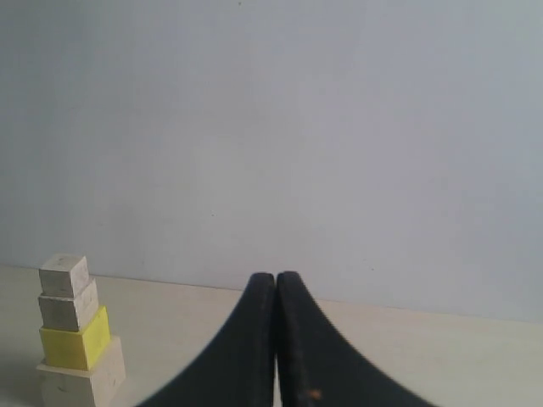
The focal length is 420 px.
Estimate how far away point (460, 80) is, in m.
0.626
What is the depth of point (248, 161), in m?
0.732
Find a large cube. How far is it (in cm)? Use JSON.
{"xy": [66, 387], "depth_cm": 55.7}
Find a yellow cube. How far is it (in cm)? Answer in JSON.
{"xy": [69, 349], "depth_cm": 54.1}
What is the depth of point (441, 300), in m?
0.769
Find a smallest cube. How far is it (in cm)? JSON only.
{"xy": [64, 273], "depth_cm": 50.5}
